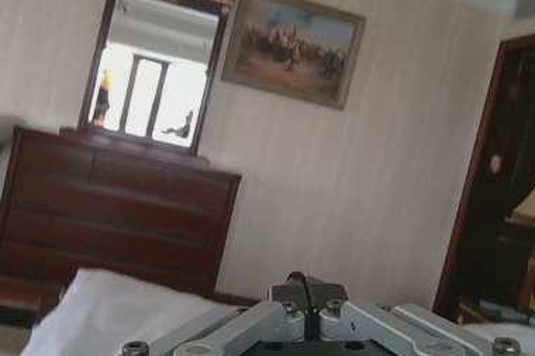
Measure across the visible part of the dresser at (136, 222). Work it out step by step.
True size ≈ 113.2 cm
Opposite edges: (3, 196), (224, 240)
Size in the image = sqrt((224 - 3)^2 + (240 - 196)^2) = 225 px
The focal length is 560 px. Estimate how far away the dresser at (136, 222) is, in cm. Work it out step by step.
Distance from the camera = focal length * true size / size in the image = 560 * 113.2 / 225 = 281.7 cm
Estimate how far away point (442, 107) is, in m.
3.685
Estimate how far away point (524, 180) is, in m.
3.539
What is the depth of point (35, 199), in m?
2.783
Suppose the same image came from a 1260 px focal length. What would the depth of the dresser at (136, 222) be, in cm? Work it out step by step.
Distance from the camera = focal length * true size / size in the image = 1260 * 113.2 / 225 = 633.9 cm
